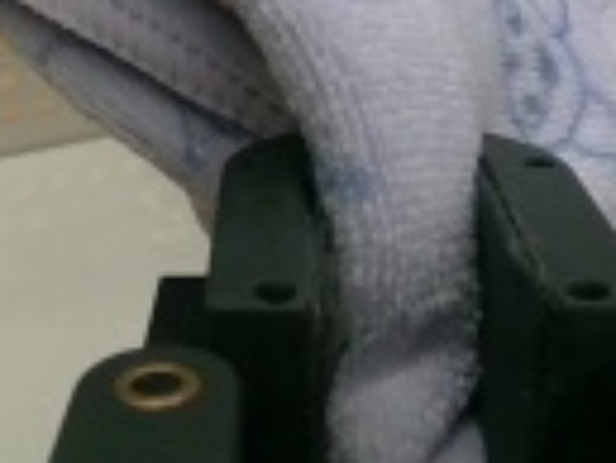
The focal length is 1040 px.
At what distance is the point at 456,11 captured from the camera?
0.112 meters

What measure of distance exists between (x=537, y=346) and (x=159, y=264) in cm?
31.3

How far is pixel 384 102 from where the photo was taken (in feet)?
0.310

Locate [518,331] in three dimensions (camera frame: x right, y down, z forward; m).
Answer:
(0.017, 0.008, 0.085)

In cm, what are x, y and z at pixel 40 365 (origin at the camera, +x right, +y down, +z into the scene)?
(-8.9, 4.4, 34.7)

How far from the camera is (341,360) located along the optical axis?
95mm

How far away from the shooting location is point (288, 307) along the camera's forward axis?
0.249ft

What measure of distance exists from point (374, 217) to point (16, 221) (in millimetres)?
318

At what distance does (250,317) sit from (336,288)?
0.020 m

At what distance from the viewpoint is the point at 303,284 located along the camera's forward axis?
7.9cm

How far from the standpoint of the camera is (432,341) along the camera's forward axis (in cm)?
9.7

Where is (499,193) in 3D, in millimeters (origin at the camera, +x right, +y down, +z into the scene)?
(17, -4, 94)

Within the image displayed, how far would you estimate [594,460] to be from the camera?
0.082m

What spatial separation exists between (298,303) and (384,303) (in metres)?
0.019

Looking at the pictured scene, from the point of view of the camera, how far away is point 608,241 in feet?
0.280

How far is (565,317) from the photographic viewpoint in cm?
7.7

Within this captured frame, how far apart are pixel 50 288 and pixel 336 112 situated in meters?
0.294

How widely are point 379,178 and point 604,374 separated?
0.026m
